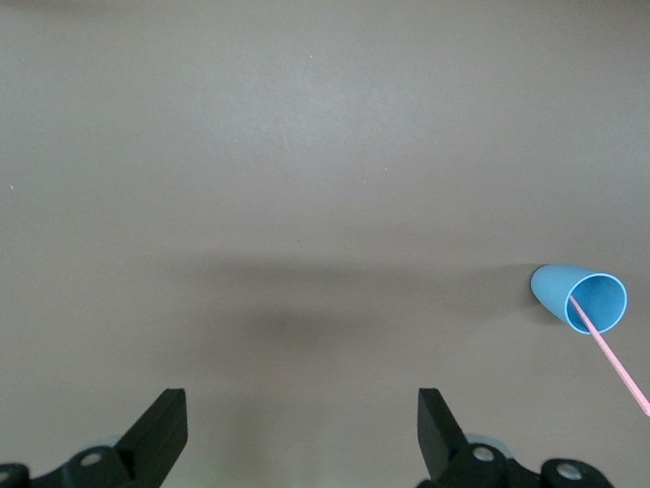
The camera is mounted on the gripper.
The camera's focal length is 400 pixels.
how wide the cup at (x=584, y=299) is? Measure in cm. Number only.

7.5

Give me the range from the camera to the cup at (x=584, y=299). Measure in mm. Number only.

534

